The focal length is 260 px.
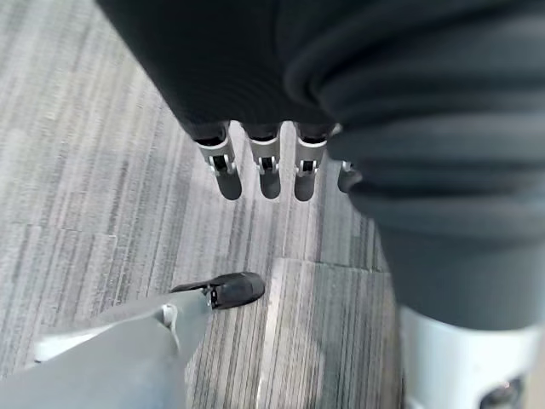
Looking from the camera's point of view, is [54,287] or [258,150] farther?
[54,287]

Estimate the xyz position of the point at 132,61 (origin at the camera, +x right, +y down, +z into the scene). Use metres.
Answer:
(-0.322, -0.329, 0.561)

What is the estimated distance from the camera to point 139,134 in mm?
537

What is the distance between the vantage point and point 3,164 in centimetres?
48.6

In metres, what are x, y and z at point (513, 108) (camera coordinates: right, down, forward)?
(0.041, -0.018, 0.045)

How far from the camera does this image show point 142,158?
0.530 m

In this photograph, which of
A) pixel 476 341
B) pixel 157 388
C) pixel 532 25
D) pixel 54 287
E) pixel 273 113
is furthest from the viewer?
pixel 54 287

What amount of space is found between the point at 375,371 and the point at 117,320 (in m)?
0.542

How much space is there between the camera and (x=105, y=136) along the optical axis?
526 mm

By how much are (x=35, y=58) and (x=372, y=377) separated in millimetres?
970

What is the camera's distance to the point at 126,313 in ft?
0.698

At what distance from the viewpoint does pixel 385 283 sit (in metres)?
0.582

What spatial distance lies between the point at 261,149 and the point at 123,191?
46.9 cm

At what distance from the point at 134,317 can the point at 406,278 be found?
20.6 cm

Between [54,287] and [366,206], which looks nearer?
[366,206]

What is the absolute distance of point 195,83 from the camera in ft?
0.241

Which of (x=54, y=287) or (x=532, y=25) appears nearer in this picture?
(x=532, y=25)

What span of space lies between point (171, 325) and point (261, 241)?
1.108ft

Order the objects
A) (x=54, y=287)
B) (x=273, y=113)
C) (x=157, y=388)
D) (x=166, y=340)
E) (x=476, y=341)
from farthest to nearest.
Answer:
1. (x=54, y=287)
2. (x=166, y=340)
3. (x=157, y=388)
4. (x=273, y=113)
5. (x=476, y=341)

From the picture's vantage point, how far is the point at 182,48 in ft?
0.202

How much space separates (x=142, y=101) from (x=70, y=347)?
52.7 centimetres

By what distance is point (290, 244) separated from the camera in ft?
1.822

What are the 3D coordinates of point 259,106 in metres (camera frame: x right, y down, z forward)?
(-0.007, -0.034, 0.081)
